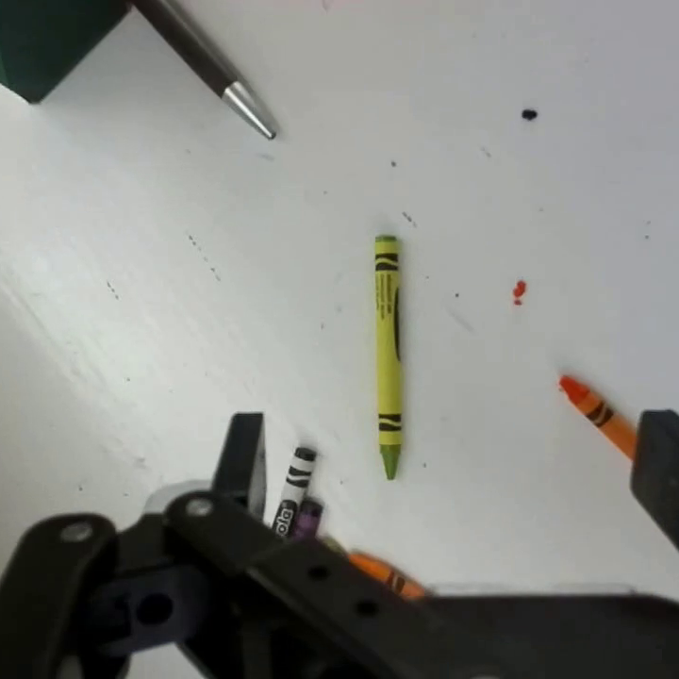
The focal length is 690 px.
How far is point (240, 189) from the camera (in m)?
0.270
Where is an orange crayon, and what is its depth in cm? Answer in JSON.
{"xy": [596, 415], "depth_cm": 24.9}
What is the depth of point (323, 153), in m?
0.266
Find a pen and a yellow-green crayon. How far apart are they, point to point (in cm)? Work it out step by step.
Pen: pixel (201, 60), depth ≈ 26.3 cm
Yellow-green crayon: pixel (389, 349), depth ≈ 25.6 cm
Difference in the image plane ≈ 13.0 cm
Depth difference = 26.3 − 25.6 = 0.7 cm
Total distance = √(difference in the image plane² + depth difference²) = √(13.0² + 0.7²) = 13.0 cm
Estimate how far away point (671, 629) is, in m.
0.089
